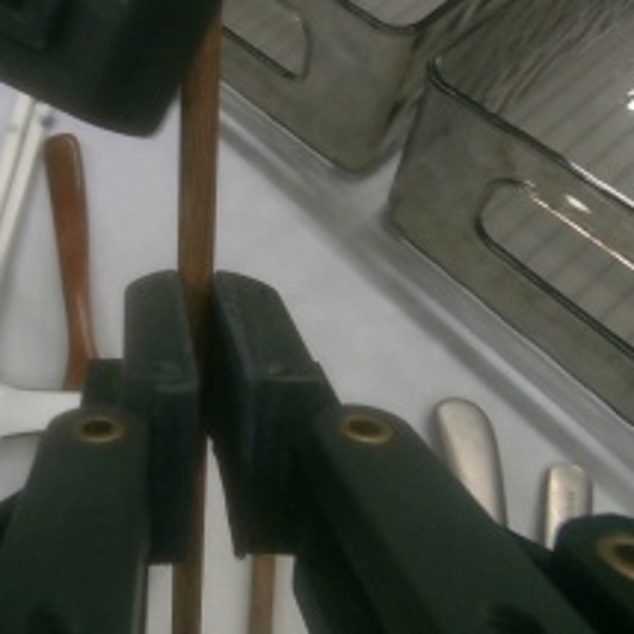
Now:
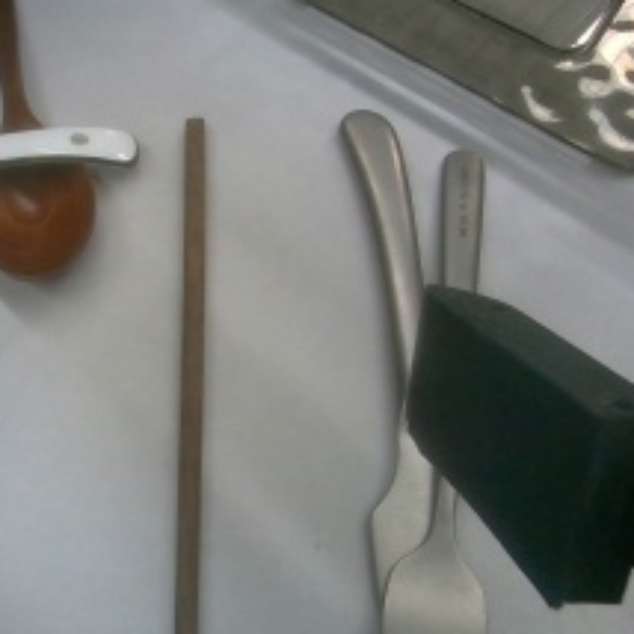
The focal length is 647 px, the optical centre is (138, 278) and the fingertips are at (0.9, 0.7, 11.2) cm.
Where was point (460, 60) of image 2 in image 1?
[571, 342]
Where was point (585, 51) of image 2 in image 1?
out of view
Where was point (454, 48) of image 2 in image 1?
[565, 325]
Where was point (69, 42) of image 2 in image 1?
[142, 252]
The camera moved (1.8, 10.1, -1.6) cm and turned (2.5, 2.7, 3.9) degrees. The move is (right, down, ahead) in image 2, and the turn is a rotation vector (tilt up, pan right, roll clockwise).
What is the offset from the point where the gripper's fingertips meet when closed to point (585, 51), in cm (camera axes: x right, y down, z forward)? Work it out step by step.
Same point in image 1: out of view, so can't triangulate
Depth by eye ≈ 19.2 cm
Right of the camera = (x − centre x) × depth ÷ focal length = (585 − 138) × 19.2 ÷ 647 = 13.3 cm
Down from the camera = (y − centre y) × depth ÷ focal length = (51 − 278) × 19.2 ÷ 647 = -6.7 cm
Offset = (right, down, depth) − fingertips = (13.3, -6.7, 19.2) − (0.9, 0.7, 11.2) = (12.4, -7.4, 8.0) cm
Would closing now pinch that exact spot? no
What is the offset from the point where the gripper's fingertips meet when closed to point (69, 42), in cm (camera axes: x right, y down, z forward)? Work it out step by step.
Same point in image 1: (142, 252)
Lens distortion: small
Corrected for the turn = (142, 252) rotated by (-2.5, -2.7, -3.9) degrees = (111, 281)
Parallax in y = 281 − 42 = 239 px
Pixels from centre = 281 − 278 = 3 px
Depth = (focal length × move down − pixels from centre × move ahead) ÷ parallax = (647 × 10.1 − 3 × (-1.6)) ÷ 239 = (6534.7 − (-4.8)) ÷ 239 = 6539.5 ÷ 239 = 27.4 cm
Right of the camera = (x − centre x) × depth ÷ focal length = (69 − 138) × 27.4 ÷ 647 = -2.9 cm
Down from the camera = (y − centre y) × depth ÷ focal length = (42 − 278) × 27.4 ÷ 647 = -10.0 cm
Offset = (right, down, depth) − fingertips = (-2.9, -10.0, 27.4) − (0.9, 0.7, 11.2) = (-3.8, -10.7, 16.2) cm
Would closing now pinch that exact spot? no
